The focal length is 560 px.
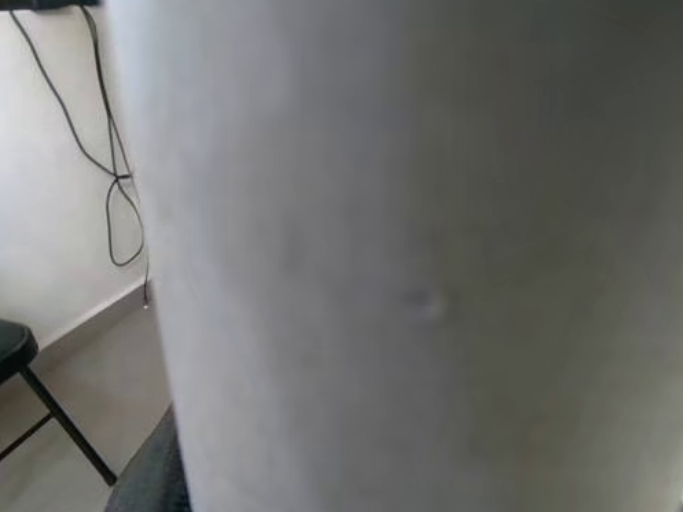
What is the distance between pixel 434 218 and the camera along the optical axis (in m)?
0.046

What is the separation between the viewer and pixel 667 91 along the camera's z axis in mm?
44

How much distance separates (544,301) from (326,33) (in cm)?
2.9

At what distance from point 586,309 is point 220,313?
0.110 ft

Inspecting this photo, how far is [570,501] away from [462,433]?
1.4 cm

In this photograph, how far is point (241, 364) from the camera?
0.055m

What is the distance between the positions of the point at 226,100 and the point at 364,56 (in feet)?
0.041

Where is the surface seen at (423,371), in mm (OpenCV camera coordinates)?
(7, 11, 51)

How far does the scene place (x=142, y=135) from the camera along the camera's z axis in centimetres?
5.4

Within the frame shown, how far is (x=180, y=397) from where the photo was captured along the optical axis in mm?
62

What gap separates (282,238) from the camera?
49mm

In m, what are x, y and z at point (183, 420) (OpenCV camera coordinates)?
(-0.018, 0.019, 0.062)

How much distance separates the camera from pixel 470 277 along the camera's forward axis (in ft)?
0.156

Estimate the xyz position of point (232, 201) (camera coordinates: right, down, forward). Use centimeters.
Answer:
(-1.0, -0.5, 5.0)

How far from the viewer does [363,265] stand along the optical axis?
48 millimetres

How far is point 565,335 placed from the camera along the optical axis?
0.163 ft

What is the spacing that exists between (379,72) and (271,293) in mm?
21

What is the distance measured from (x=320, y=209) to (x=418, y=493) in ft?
0.099
